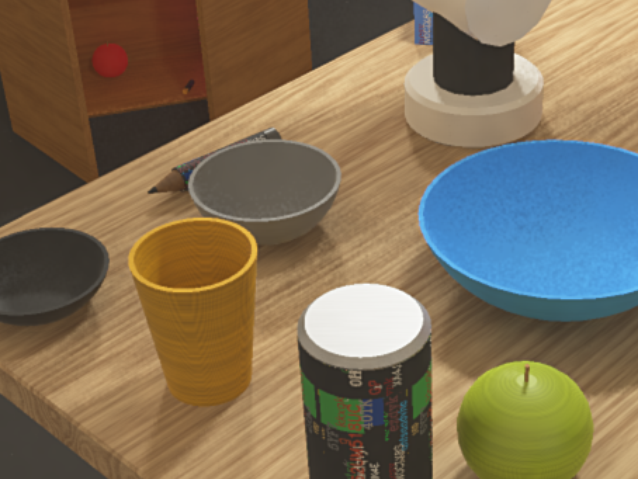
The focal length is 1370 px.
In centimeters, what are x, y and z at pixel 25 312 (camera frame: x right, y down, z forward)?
(-18.1, 4.5, 85.1)

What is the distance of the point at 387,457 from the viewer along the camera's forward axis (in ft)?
2.233

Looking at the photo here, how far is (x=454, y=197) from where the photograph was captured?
36.08 inches

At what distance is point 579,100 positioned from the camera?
1083 millimetres

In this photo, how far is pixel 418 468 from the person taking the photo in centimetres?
69.8

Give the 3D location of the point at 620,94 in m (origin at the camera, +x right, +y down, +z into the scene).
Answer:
(0.239, -0.115, 1.087)

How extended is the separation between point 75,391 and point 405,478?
234 mm

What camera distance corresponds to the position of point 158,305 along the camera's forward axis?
76.2 cm

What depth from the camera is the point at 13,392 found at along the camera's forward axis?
0.856 metres

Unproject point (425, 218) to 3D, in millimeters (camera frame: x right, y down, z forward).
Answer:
(68, -13, 875)

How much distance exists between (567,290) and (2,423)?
4.205ft

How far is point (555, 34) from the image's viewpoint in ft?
3.869

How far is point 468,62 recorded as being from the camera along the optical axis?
101.2cm

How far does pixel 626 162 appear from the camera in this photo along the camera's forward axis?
3.023 ft
